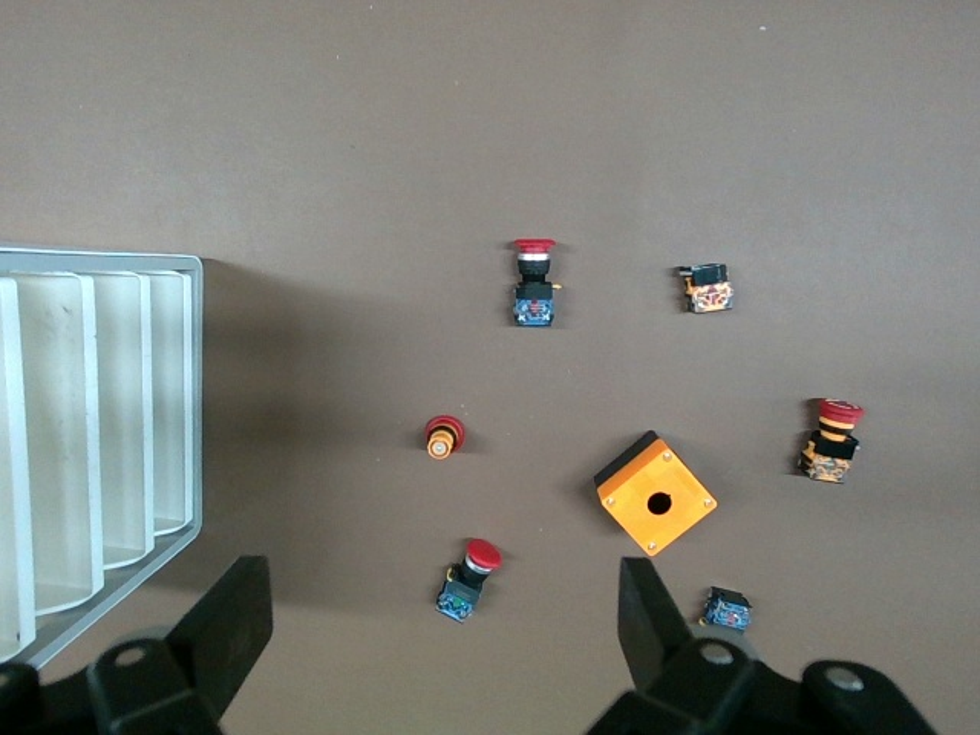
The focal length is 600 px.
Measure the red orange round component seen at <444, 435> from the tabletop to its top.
~4.5 centimetres
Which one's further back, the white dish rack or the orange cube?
the orange cube
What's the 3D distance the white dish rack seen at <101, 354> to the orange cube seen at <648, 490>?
~45.9 centimetres
